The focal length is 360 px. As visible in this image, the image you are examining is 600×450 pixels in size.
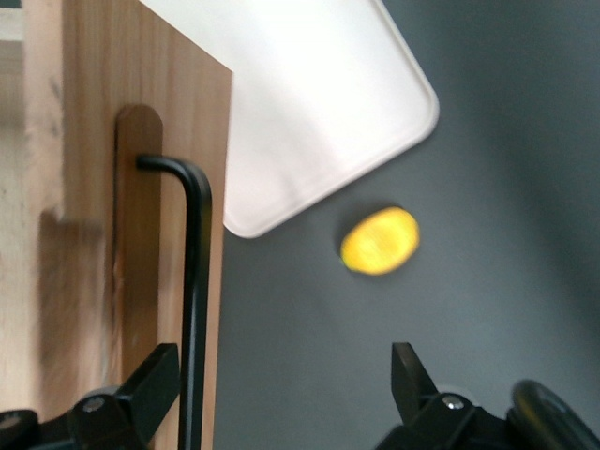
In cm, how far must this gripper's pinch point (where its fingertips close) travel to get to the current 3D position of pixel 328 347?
29.5

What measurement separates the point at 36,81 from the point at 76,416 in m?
0.10

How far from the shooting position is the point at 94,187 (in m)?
0.13

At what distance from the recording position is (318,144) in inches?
15.72

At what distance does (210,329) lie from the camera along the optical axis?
21.1 cm

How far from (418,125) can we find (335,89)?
0.315ft

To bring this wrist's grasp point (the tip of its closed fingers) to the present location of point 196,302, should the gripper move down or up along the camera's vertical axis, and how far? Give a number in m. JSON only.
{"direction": "up", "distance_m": 0.022}

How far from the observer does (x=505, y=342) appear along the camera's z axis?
0.39 meters

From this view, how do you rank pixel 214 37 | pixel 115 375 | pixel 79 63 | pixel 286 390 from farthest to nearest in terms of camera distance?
pixel 286 390 → pixel 214 37 → pixel 115 375 → pixel 79 63

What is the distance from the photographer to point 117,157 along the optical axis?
13.7 centimetres

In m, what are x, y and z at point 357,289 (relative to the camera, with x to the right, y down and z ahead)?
(0.061, 0.073, 0.415)

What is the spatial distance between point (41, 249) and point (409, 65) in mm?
362

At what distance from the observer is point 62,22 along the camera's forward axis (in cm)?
11.0

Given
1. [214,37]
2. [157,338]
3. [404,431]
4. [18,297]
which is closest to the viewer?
[404,431]

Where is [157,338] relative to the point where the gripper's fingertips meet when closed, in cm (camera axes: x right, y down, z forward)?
(-6.0, 0.0, 1.5)

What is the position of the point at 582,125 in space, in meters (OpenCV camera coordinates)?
(0.269, -0.097, 0.346)

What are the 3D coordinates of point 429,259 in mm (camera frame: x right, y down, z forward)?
(137, 37, 394)

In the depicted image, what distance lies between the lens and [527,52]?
1.138 feet

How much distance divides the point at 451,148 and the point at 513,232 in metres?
0.11

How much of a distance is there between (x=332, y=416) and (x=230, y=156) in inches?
13.43

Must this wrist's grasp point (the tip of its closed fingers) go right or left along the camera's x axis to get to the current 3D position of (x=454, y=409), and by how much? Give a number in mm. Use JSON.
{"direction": "right", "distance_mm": 48}

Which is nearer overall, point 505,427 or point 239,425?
point 505,427

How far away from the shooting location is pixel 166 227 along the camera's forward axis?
0.567 ft

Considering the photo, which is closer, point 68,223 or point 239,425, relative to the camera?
point 68,223

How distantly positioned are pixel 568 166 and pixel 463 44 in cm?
15.9

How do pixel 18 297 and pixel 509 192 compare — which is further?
pixel 509 192

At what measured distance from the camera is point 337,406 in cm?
44.1
